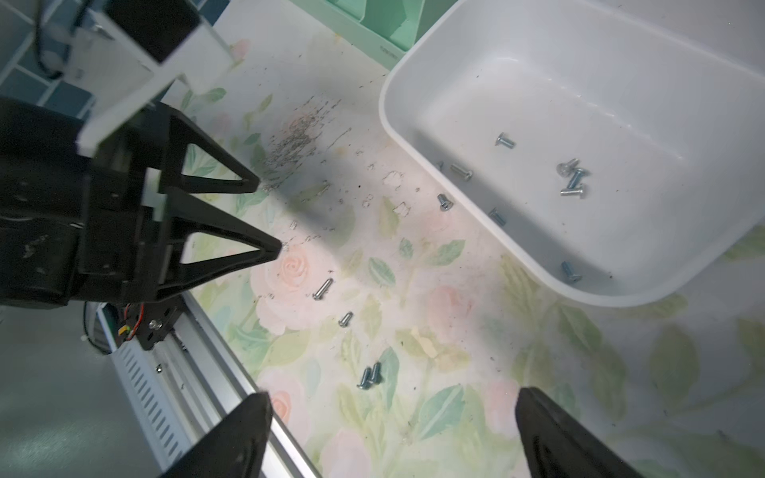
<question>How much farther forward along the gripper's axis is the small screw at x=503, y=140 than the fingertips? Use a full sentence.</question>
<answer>The forward distance from the fingertips along the gripper's axis to the small screw at x=503, y=140 is 21.1 centimetres.</answer>
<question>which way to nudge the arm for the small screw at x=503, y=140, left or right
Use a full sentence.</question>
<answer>With the gripper as reference, the small screw at x=503, y=140 sits to the right.</answer>
